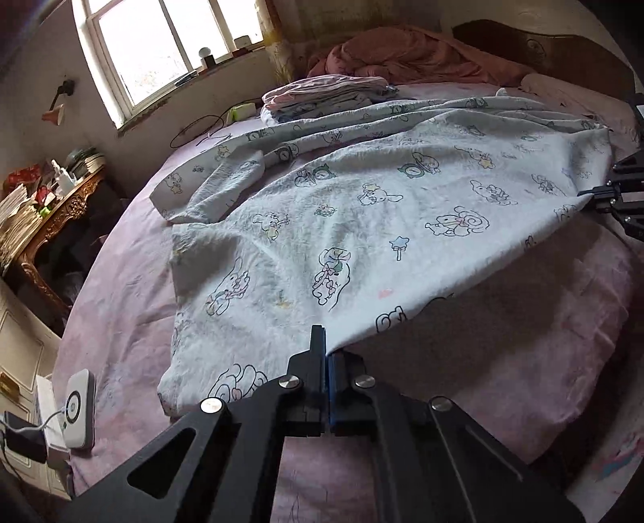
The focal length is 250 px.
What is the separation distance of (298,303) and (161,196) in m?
0.39

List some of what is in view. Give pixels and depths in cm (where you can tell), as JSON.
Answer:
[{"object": "pink bed", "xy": [523, 342], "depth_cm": 10.3}, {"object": "rumpled pink blanket", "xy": [415, 56]}, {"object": "pants", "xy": [362, 225], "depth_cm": 19.2}]

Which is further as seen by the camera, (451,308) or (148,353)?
(148,353)

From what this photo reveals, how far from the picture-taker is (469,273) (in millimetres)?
115

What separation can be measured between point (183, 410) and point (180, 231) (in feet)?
0.52

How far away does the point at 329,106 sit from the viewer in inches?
17.64

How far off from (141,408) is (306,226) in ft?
0.68

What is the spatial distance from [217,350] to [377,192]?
191 millimetres

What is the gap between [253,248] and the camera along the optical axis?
200 mm

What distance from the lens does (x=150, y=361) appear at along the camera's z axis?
160mm

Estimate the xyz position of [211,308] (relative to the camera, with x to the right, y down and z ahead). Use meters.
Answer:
(-0.080, 0.030, 0.167)

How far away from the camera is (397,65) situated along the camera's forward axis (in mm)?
758

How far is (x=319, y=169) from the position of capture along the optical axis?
27.7cm

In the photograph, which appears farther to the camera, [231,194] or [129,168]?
[129,168]

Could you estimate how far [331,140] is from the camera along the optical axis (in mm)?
362

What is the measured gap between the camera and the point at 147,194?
1.946 ft

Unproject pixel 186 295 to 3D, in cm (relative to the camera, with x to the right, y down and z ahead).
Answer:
(-11.2, 2.3, 18.4)
